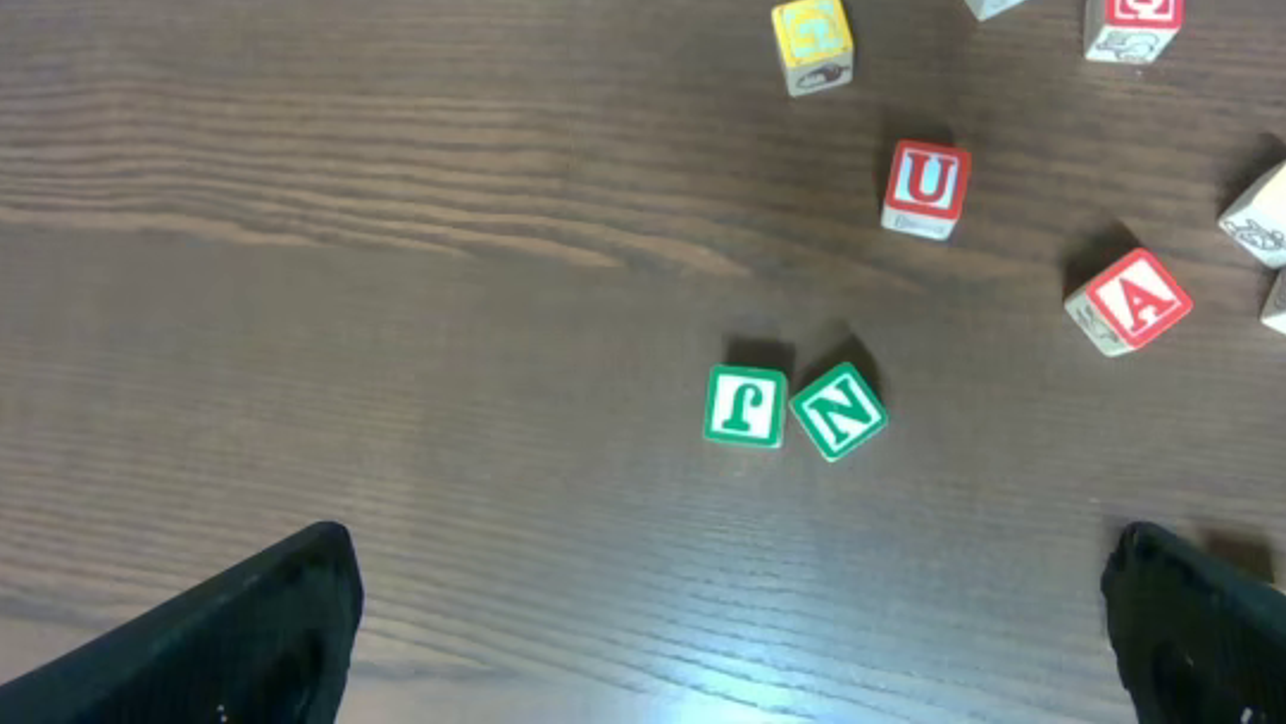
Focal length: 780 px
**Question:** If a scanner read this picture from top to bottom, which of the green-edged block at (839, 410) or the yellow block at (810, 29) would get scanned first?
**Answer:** the yellow block

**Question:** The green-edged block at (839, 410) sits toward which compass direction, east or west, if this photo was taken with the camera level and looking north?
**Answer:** east

